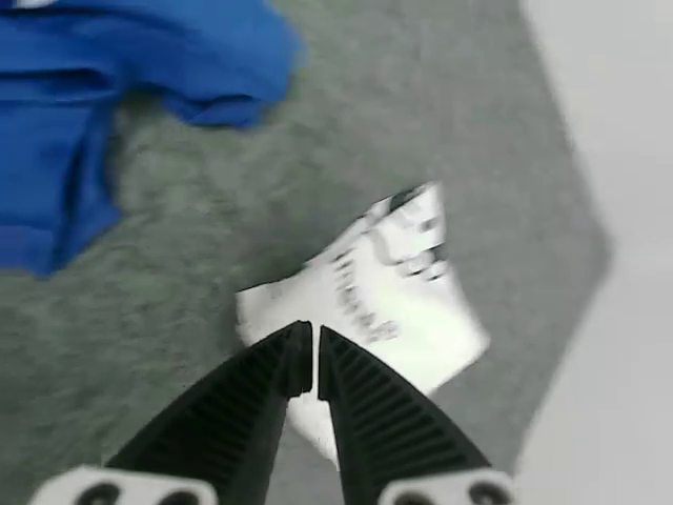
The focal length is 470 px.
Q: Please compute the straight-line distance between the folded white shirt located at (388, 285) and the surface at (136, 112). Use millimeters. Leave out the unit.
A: 187
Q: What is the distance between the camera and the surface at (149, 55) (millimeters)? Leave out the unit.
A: 214
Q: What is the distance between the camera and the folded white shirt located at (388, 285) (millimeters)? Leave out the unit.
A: 328
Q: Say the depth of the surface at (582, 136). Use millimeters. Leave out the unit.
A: 508
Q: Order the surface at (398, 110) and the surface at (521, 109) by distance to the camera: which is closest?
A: surface at (398, 110)
